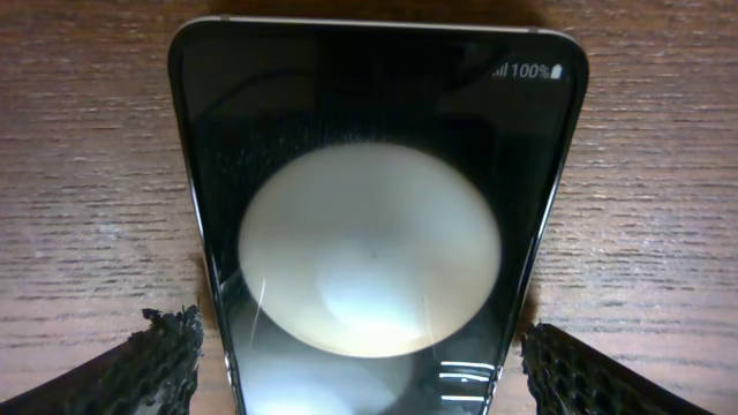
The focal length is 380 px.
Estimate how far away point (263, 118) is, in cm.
6.7
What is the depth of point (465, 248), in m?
0.08
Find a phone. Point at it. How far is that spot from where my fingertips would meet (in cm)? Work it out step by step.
Where the fingertips would meet: pixel (365, 340), depth ≈ 9.5 cm
Phone: pixel (375, 131), depth ≈ 6.7 cm
Forward = object depth - fingertip depth = 6.7 - 9.5 = -2.8 cm
Right of the fingertips ≈ 0.2 cm
Down from the fingertips ≈ -4.7 cm
Total distance = √(forward² + right² + down²) = √((-2.8)² + 0.2² + (-4.7)²) = 5.5 cm
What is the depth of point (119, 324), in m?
0.10
